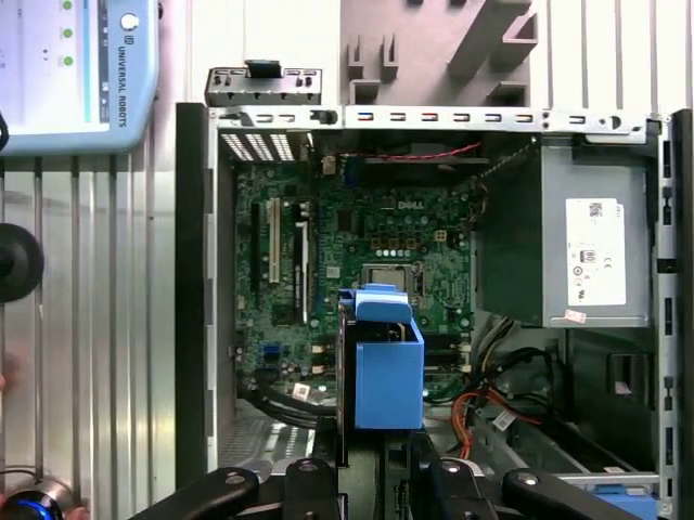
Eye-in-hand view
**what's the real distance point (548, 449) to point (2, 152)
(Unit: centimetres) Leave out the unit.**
59.3

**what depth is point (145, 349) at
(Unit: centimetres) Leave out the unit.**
45.6

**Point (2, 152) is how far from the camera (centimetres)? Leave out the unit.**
42.5

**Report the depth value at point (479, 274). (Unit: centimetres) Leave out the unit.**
45.1

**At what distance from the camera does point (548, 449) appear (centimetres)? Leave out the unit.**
37.4

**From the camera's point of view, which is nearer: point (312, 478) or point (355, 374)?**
point (312, 478)

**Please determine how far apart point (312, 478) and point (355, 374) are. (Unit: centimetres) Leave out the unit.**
3.4

